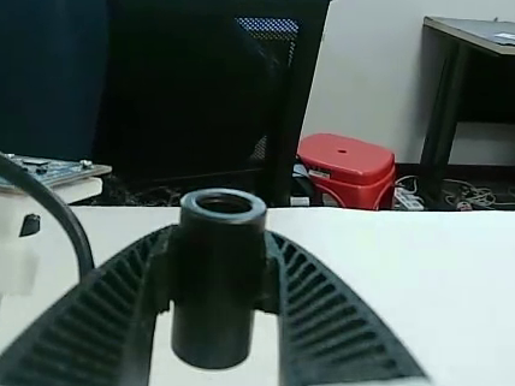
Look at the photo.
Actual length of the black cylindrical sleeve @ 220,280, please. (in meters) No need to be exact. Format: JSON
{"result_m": 0.04}

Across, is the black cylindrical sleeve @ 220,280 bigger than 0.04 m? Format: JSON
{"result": false}

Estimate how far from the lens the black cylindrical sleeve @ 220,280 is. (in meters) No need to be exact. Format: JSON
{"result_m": 0.13}

